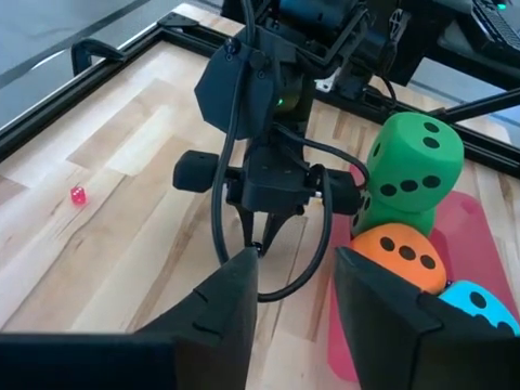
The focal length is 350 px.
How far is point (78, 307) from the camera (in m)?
0.325
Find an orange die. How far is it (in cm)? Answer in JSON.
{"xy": [391, 244], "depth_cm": 35.5}
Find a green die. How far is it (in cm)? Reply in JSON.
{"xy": [416, 153], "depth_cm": 32.4}
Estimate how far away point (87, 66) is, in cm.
55.2
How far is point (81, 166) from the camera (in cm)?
42.8
